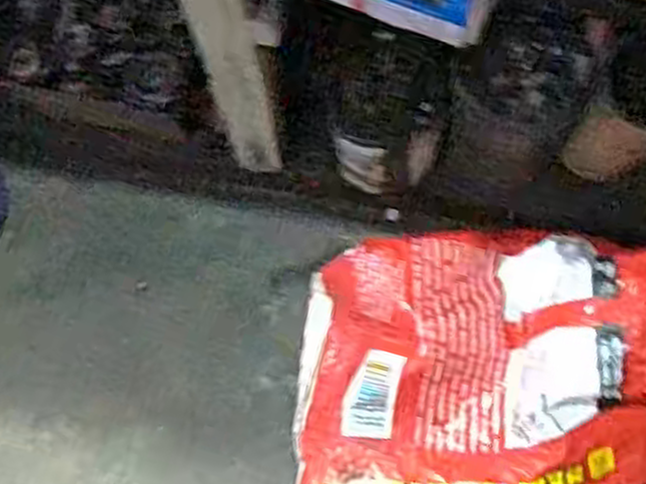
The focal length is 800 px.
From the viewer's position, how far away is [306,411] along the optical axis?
3.581 ft

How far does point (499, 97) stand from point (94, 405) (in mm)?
702

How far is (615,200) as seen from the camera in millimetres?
1030

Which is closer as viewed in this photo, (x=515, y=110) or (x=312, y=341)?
(x=515, y=110)

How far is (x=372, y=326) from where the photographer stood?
1.06 m

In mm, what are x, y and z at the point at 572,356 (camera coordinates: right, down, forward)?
(303, 139, 966)

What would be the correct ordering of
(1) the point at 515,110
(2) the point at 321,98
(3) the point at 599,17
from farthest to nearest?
(2) the point at 321,98
(1) the point at 515,110
(3) the point at 599,17

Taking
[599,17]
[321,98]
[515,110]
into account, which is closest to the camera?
[599,17]

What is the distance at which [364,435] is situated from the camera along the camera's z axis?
1044mm

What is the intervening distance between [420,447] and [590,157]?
1.394 feet

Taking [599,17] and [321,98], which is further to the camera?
[321,98]

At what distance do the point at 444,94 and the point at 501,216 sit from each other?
20.5cm

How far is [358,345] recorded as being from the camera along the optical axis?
1.07m

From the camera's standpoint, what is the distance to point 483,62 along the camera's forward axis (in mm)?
938

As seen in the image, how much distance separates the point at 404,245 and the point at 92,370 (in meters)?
0.49

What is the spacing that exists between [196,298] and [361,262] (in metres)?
0.27

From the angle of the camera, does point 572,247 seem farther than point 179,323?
No

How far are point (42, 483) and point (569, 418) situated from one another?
0.71 metres

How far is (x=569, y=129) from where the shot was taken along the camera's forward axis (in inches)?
38.43

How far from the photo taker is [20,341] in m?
1.20

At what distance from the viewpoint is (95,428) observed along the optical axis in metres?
1.15

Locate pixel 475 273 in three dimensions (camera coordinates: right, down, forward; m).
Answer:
(0.205, 0.042, 1.074)

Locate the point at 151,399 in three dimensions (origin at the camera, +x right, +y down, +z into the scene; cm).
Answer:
(-24.2, 22.3, 115.5)
